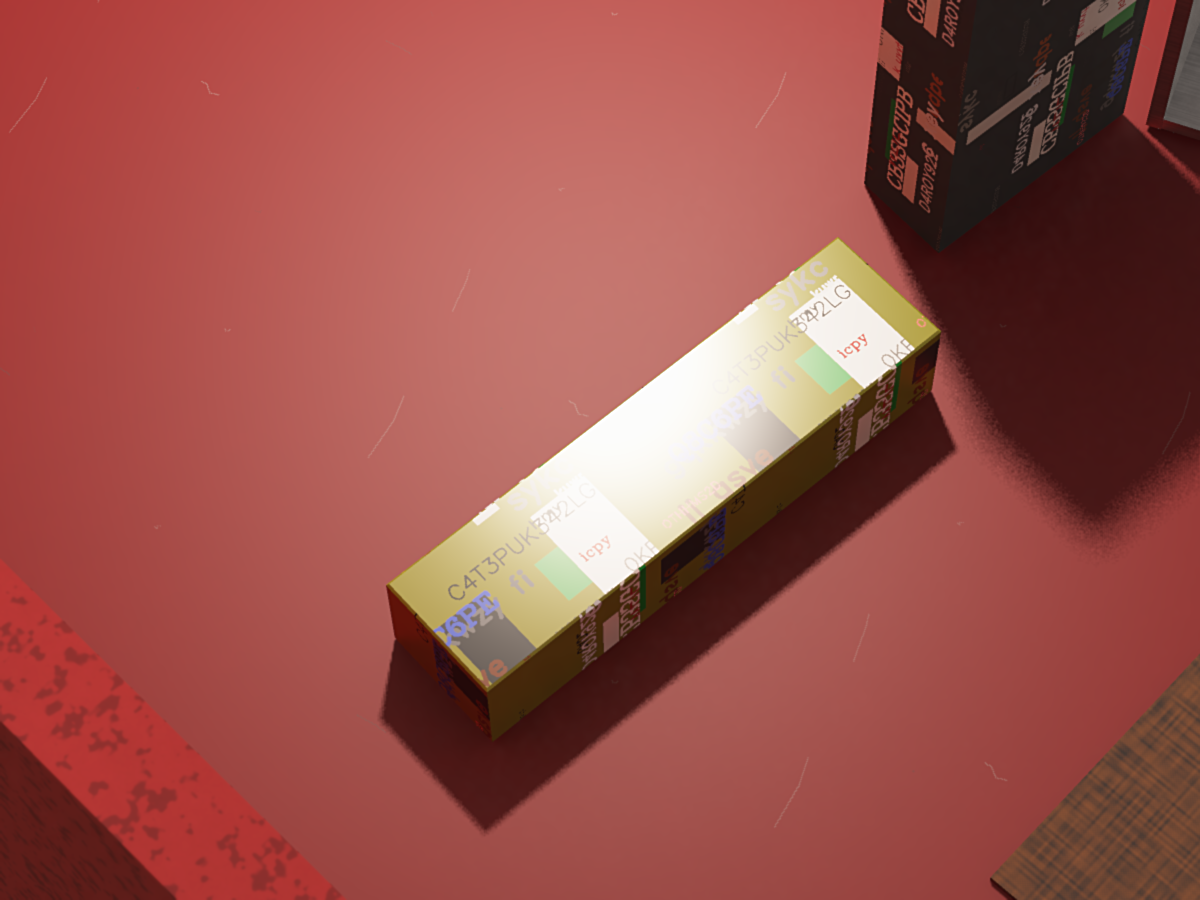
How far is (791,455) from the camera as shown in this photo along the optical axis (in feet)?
3.190

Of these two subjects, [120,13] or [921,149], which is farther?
[120,13]

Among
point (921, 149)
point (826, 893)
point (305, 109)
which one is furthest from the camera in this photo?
point (305, 109)

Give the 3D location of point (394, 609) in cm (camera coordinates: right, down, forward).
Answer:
(-6.3, 4.9, 95.9)

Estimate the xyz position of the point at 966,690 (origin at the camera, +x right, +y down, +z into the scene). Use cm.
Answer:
(11.4, 7.5, 97.1)

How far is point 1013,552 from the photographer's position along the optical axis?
99.4 centimetres

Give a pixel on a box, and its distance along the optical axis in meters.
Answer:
(662, 487), 0.963 meters

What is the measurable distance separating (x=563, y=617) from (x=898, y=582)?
11.6 cm

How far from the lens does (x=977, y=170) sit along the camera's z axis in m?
1.019

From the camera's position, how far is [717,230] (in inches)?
41.49

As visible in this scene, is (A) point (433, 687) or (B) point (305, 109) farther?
(B) point (305, 109)

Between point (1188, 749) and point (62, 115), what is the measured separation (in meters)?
0.440

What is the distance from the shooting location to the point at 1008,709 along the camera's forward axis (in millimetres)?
967

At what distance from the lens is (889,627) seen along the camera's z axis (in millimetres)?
982

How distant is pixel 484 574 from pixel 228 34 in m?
0.255

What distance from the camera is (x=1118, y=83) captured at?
3.447 ft

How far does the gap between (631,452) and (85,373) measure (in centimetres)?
19.2

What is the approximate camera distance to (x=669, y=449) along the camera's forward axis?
0.969m
